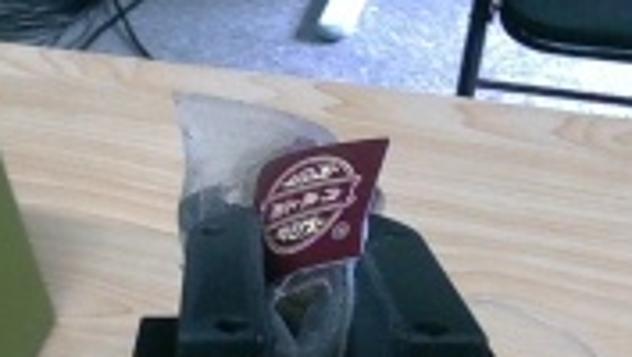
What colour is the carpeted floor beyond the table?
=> Light bluish grey
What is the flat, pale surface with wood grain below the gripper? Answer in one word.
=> Table
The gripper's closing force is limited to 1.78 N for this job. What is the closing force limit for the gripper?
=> The closing force limit is 1.78 N.
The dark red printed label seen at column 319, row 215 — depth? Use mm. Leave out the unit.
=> 97
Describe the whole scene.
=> A dark gripper is holding a crinkled, see-through item with a printed tag over a light wooden table. A green object is partly in view on the left. Behind the table are some cables on the floor and part of a piece of furniture with dark legs.
